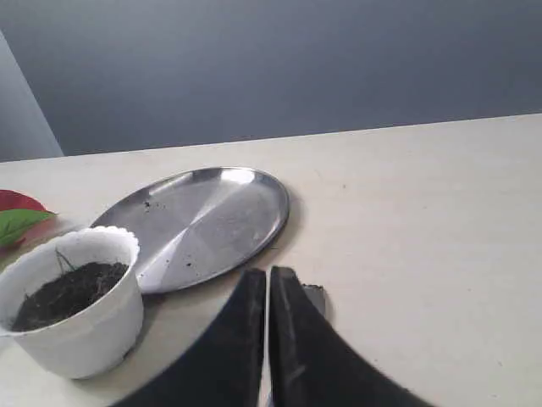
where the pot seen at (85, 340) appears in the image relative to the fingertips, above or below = below
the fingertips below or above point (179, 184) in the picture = below
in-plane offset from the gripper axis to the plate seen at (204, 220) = left 3 inches, down 6 inches
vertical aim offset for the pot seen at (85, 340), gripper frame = down 6 inches
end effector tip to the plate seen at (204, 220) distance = 16 inches
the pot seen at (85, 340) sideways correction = left 5 inches
